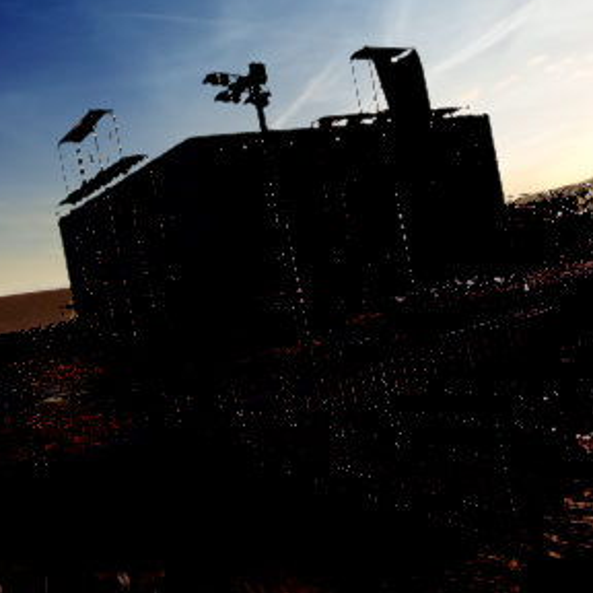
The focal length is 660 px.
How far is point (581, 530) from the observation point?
30.7ft

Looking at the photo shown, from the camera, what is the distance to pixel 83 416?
895 inches

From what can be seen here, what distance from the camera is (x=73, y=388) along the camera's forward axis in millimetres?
32350

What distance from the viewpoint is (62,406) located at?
27106 millimetres

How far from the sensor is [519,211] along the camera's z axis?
59.9 m

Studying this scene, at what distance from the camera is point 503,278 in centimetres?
2933

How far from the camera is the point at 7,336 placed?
2114 inches
